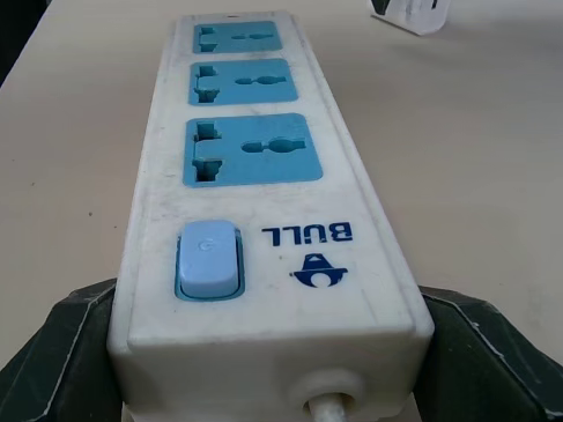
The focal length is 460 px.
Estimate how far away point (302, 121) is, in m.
0.122
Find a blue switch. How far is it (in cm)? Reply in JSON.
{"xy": [209, 259], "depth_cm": 8.3}
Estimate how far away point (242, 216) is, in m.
0.096
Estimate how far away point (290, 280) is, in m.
0.082
